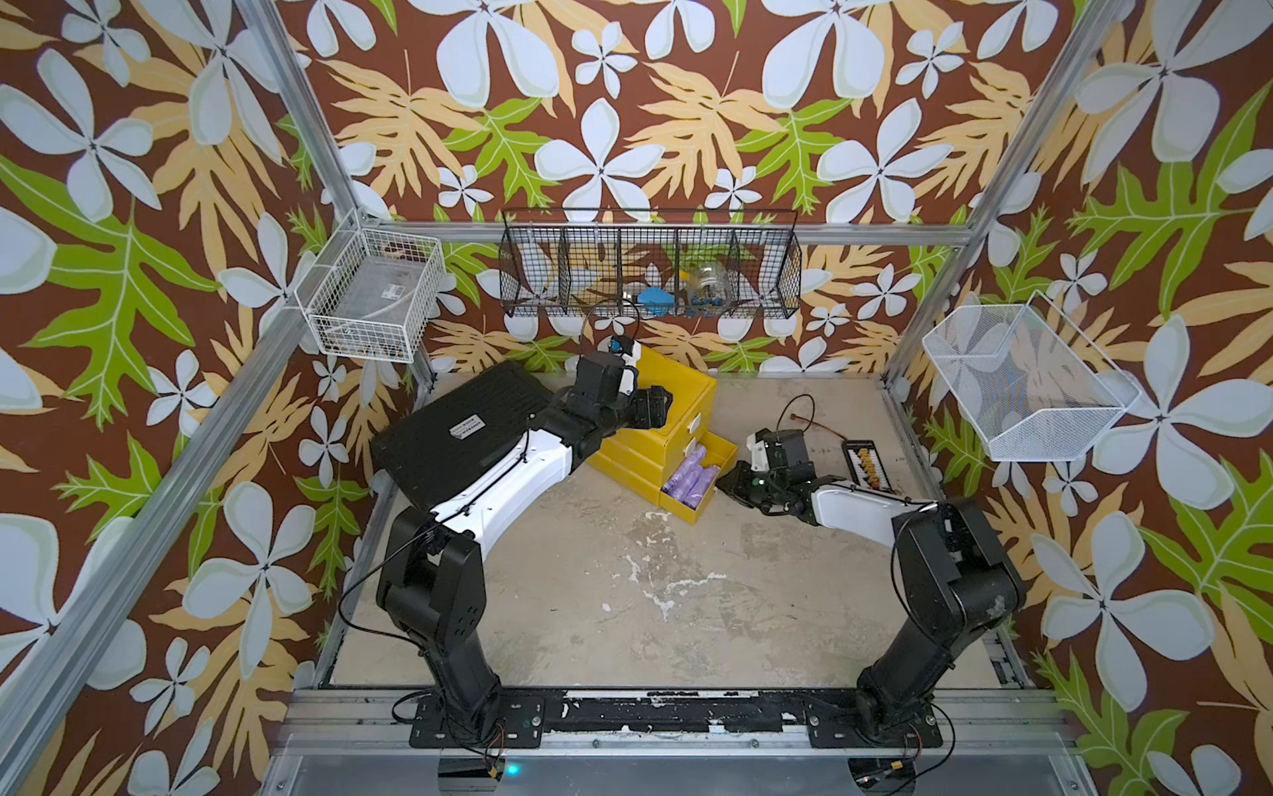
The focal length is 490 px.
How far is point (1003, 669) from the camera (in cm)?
82.7
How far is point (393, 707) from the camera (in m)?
0.723
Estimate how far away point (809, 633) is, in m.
0.846
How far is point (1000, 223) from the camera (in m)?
0.911
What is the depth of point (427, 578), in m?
0.493
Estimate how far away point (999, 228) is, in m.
0.912
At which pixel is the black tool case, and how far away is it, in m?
(439, 441), 1.007 m
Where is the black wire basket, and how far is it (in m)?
(622, 263), 0.991 m
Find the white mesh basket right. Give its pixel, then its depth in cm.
(1034, 388), 81.9 cm
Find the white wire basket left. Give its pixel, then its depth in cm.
(370, 294), 87.1 cm
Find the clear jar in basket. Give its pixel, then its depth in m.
(710, 290), 0.997 m
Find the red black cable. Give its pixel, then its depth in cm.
(793, 416), 114.9 cm
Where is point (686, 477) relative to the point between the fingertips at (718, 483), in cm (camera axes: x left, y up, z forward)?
6.3, 1.2, 0.9
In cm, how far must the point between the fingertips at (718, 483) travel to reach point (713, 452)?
8.6
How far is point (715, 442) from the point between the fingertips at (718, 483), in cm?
10.2
